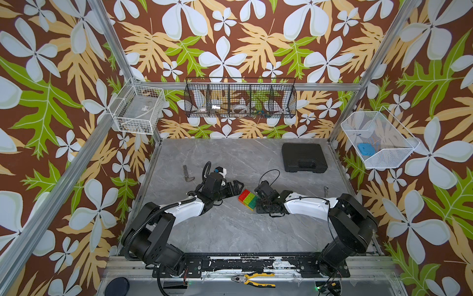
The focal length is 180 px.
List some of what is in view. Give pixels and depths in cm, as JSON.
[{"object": "grey metal tool", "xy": [187, 179], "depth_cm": 102.6}, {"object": "blue object in basket", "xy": [366, 149], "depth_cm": 81.8}, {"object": "black mounting rail", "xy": [298, 264], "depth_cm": 76.6}, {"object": "black plastic tool case", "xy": [313, 159], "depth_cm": 104.8}]
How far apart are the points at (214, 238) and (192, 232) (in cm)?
10.9
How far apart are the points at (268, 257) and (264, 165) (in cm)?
49.9
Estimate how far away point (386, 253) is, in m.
0.817
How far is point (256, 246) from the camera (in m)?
0.816
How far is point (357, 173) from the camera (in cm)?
101.3
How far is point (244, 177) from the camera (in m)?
1.050
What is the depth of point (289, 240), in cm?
83.4
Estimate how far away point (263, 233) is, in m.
0.852
